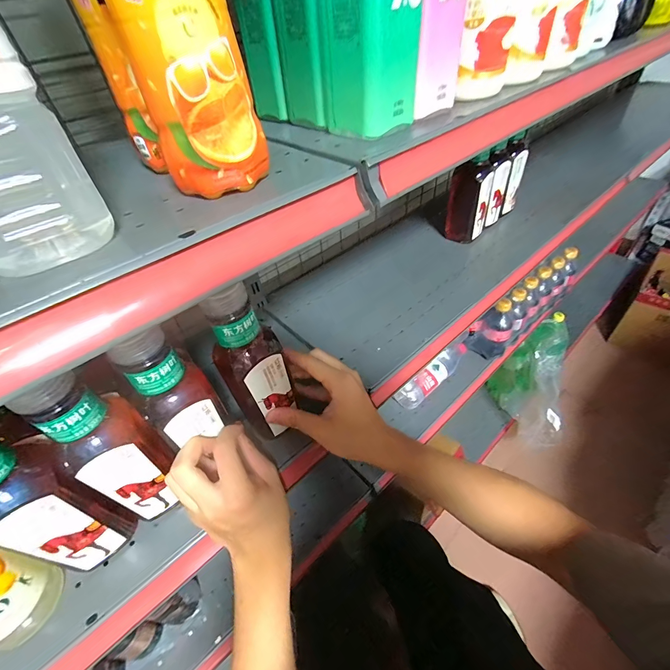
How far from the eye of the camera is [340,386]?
35.4 centimetres

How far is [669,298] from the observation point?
54.61 inches

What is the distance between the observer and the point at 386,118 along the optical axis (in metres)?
0.26

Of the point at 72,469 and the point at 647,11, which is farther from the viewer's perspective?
the point at 647,11

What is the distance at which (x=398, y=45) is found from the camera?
232mm

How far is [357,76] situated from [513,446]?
4.220 ft

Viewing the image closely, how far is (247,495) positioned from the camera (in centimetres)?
29.4

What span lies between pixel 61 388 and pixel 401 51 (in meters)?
0.34

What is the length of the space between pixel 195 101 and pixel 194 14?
1.35 inches

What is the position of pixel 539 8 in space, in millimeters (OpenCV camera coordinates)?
(190, -304, 312)

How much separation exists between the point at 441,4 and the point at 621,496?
5.073 feet

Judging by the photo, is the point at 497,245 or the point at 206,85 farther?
the point at 497,245

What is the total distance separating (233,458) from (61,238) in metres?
0.21

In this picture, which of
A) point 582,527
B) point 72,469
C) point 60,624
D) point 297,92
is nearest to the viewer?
point 72,469

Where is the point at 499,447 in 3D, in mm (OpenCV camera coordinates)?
(603, 412, 1227)

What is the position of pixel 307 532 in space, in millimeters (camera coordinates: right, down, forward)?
(-48, 345, 587)

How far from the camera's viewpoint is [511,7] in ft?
0.93

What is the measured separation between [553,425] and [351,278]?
89.3 cm

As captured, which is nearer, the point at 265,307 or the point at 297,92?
the point at 297,92

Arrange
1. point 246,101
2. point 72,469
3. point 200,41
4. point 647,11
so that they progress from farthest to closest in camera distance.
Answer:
point 647,11 > point 72,469 > point 246,101 > point 200,41

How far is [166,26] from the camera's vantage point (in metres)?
0.16

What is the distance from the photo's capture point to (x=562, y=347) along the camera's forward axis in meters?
1.02

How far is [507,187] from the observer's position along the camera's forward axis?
662 millimetres
